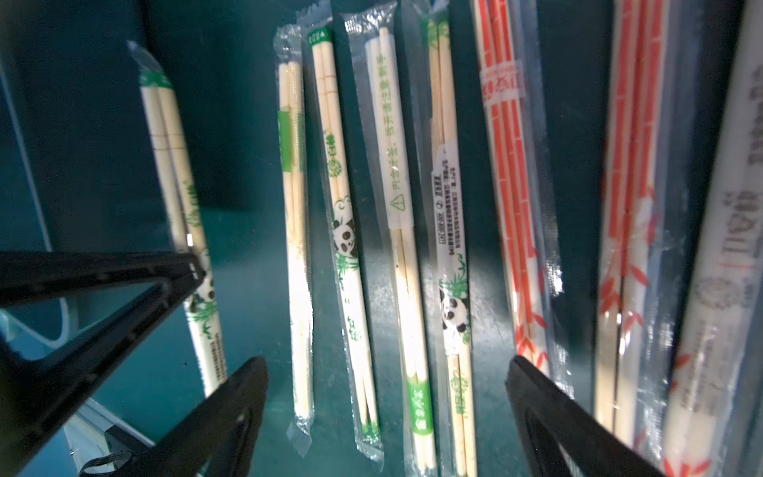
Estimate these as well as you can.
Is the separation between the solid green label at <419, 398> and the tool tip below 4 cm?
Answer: no
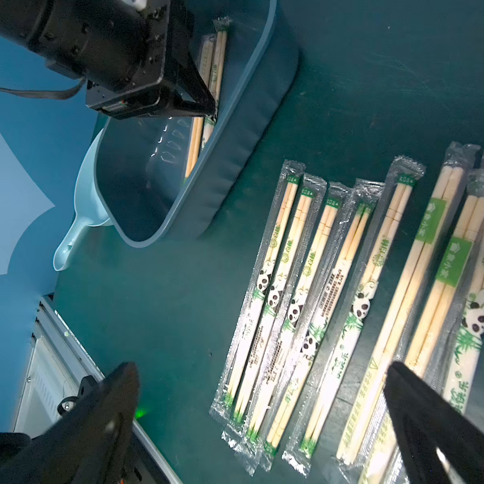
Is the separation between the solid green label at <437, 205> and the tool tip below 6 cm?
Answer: no
